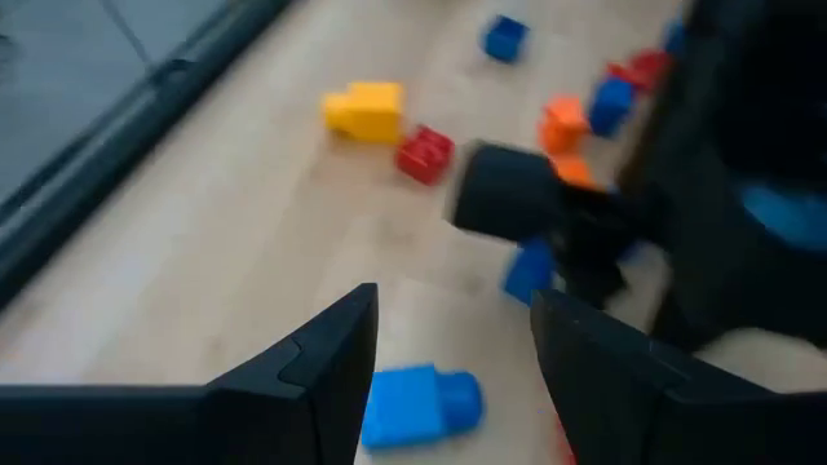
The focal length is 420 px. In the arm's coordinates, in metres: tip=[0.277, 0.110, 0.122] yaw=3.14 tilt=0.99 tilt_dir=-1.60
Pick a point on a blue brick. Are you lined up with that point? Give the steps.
Blue brick: pixel (420, 403)
Spot straight below the gripper: (432, 411)
Error right in the image ≈ -0.006 m
Error up in the image ≈ 0.003 m
Image right, in the arm's axes = (cos(yaw), sin(yaw)) = (cos(3.14), sin(3.14)) = (-1.000, 0.002)
Image up, in the arm's axes = (-sin(yaw), cos(yaw)) = (-0.002, -1.000)
Move = error right × image right + error up × image up = -0.006 × (-1.000, 0.002) + 0.003 × (-0.002, -1.000) = (0.006, -0.003) m
Goal = tip + move = (0.277, 0.110) + (0.006, -0.003) = (0.283, 0.107) m
Length of the move = √(0.006² + (-0.003)²) = 0.007 m
Lined up (within 0.02 m)? 0.007 < 0.02, so yes
